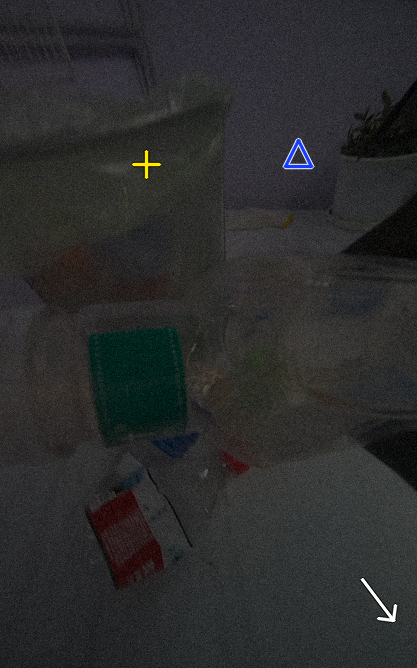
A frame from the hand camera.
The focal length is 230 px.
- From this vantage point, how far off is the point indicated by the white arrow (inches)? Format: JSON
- {"estimate_in": 7.1}
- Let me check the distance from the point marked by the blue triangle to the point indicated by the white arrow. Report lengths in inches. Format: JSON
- {"estimate_in": 34.9}
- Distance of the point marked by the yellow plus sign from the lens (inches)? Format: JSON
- {"estimate_in": 5.6}
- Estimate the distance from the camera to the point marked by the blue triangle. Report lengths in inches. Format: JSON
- {"estimate_in": 25.9}
